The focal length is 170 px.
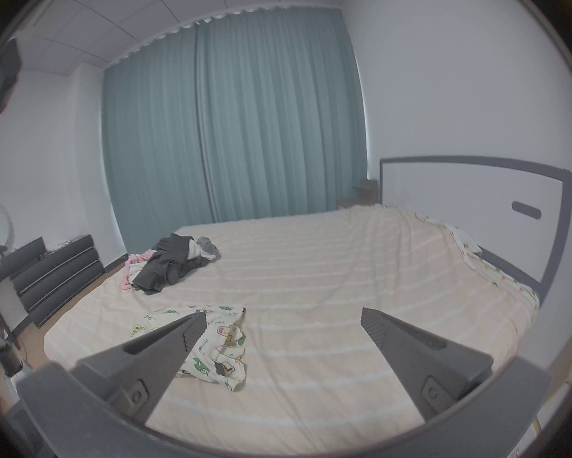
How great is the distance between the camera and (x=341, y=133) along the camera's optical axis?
1.60 m

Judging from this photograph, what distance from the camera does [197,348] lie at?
0.29 m

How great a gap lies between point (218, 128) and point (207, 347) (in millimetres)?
1822

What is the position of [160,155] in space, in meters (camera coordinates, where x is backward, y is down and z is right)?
(-1.511, -0.840, -1.422)

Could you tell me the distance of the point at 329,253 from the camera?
2.525 ft

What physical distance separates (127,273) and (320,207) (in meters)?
1.72

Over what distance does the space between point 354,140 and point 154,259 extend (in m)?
2.00

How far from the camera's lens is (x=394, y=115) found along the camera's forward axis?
3.494 feet

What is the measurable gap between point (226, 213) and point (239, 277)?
127.2 cm

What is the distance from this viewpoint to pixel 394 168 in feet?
4.01

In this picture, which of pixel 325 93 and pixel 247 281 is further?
pixel 325 93

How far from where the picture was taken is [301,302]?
483 mm

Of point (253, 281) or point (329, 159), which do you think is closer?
point (253, 281)

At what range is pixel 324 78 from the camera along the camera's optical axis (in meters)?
1.37

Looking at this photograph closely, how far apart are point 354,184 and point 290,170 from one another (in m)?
0.76

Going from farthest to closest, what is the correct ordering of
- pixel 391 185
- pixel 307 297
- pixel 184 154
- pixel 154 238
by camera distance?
pixel 154 238
pixel 184 154
pixel 391 185
pixel 307 297

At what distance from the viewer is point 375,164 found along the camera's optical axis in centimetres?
152.0

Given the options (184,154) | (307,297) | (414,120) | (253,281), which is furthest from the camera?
(184,154)

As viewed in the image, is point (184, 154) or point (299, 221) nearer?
point (299, 221)

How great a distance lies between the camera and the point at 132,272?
22.24 inches

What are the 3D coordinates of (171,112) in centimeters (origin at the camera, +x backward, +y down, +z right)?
(-136.0, -129.0, -124.3)

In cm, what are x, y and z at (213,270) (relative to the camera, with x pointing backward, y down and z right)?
(-70.3, 18.9, -32.9)

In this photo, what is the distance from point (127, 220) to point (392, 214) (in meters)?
2.93
